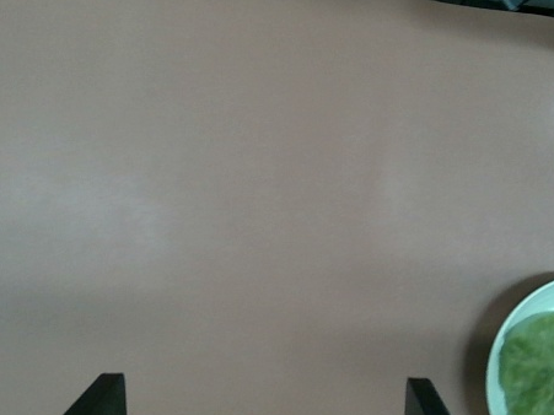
Input: Need depth of the point at (337, 143) from the camera.
(A) 44.7 centimetres (B) 26.0 centimetres
Output: A
Input: Quick one: depth of the point at (335, 159)?
(A) 9.0 centimetres (B) 26.2 centimetres (C) 44.6 centimetres (D) 15.4 centimetres
Output: C
Input: From where this photo was taken, how far away is the point at (4, 85)?
(A) 143.3 centimetres (B) 97.5 centimetres (C) 45.2 centimetres (D) 66.4 centimetres
Output: C
Input: If I'm looking through this camera, how far away is the point at (57, 57)?
(A) 45.4 centimetres (B) 28.1 centimetres (C) 17.4 centimetres
Output: A
